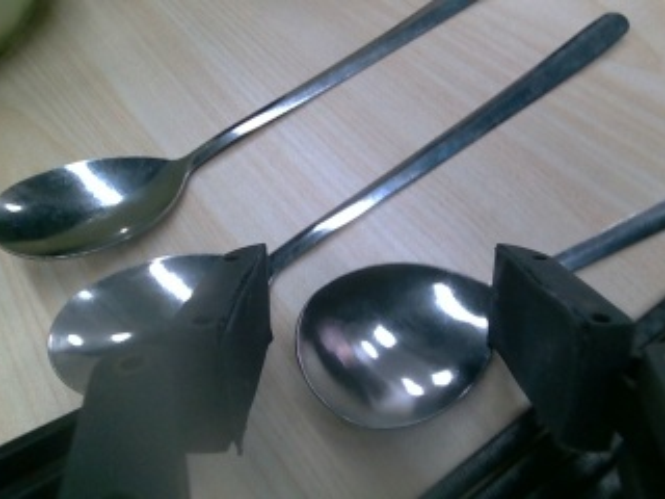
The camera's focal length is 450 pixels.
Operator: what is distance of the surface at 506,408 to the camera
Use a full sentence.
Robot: In this image, the depth of the surface at 506,408 is roughly 100 mm.
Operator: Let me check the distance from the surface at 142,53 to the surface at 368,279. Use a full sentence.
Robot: The distance of the surface at 142,53 from the surface at 368,279 is about 130 mm.
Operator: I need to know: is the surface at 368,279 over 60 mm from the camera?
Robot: yes
